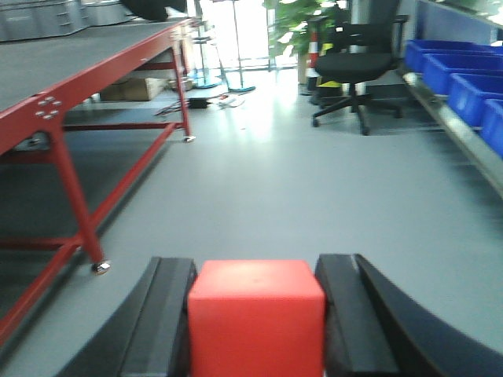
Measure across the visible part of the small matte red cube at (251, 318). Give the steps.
Real size ≈ 3.2 cm
Opposite edges: (188, 318), (324, 318)
Apparent size = 324 - 188 = 136 px
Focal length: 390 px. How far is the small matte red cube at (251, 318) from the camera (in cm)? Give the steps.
Distance from the camera = focal length · real size / apparent size = 390 · 3.2 / 136 = 9.2 cm
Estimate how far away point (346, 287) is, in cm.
9.4
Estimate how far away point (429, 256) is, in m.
1.552
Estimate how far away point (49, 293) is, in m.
1.563
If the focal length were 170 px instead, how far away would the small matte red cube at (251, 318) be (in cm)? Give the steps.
Distance from the camera = focal length · real size / apparent size = 170 · 3.2 / 136 = 4.0 cm
